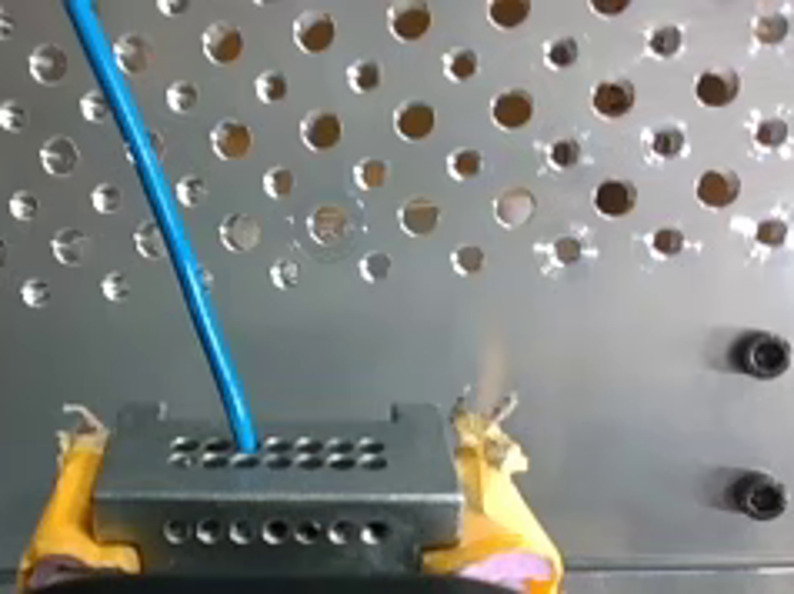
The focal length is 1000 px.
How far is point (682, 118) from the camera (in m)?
0.204
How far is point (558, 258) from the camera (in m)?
0.214
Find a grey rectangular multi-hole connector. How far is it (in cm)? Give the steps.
Pixel: (338, 502)
Endpoints: (98, 488), (458, 488)
Span in pixels = 458 - 98 = 360 px
True span ~ 4.3 cm
Distance from the camera = focal length * true span / span in pixels = 1000 * 4.3 / 360 = 11.9 cm
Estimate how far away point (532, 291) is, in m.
0.216
